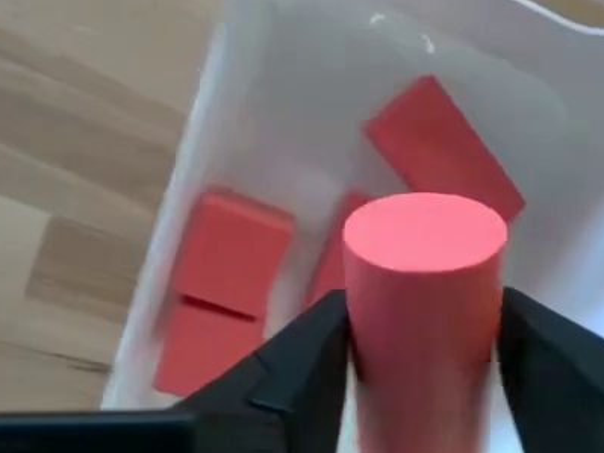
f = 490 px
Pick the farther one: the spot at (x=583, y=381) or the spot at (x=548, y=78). The spot at (x=548, y=78).
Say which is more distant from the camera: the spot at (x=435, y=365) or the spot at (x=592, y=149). The spot at (x=592, y=149).
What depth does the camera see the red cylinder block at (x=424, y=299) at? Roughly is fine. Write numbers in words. Eight centimetres.
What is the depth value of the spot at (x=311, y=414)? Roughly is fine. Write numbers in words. Seven centimetres.
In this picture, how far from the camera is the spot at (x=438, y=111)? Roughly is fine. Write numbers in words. Eighteen centimetres.
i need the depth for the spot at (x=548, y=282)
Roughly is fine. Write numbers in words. Nineteen centimetres.
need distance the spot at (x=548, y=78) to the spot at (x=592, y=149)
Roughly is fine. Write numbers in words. Three centimetres.
